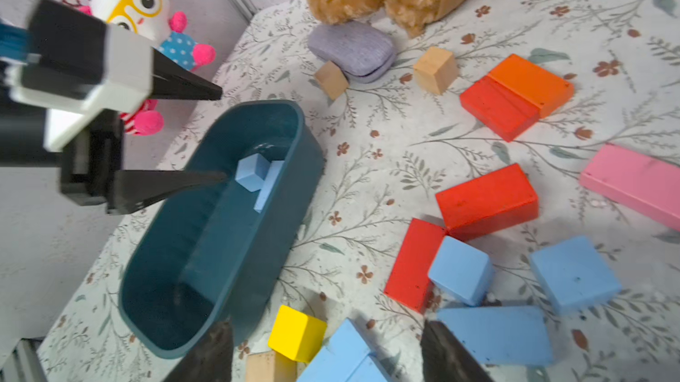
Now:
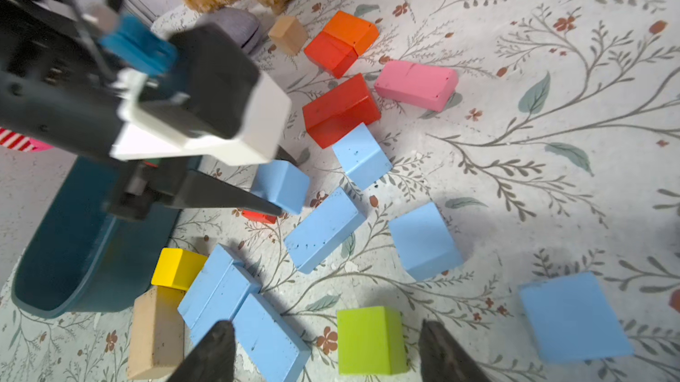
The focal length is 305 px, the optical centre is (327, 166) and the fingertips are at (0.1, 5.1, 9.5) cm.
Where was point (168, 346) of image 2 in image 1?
out of view
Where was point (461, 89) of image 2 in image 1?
out of view
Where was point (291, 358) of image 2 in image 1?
out of view
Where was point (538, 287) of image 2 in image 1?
out of view
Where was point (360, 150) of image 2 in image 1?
[586, 277]
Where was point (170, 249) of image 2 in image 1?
[291, 310]
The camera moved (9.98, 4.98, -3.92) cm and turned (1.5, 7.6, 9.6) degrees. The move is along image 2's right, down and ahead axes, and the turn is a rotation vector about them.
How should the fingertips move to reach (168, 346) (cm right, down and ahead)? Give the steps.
In image 1: out of view, so can't triangulate
Depth ~ 24.5 cm
Right of the camera ~ -12.8 cm
Down from the camera ~ 13.5 cm
From the fingertips = (right, down, depth) - fingertips = (-12.8, 13.5, 24.5) - (0.1, 5.1, 9.5) = (-12.9, 8.4, 15.0) cm
Would closing now pinch that exact spot? no
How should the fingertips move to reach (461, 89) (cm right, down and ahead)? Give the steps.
In image 1: out of view, so can't triangulate
Depth ~ 23.5 cm
Right of the camera ~ 10.3 cm
Down from the camera ~ -5.6 cm
From the fingertips = (right, down, depth) - fingertips = (10.3, -5.6, 23.5) - (0.1, 5.1, 9.5) = (10.2, -10.7, 14.0) cm
Would closing now pinch that exact spot? no
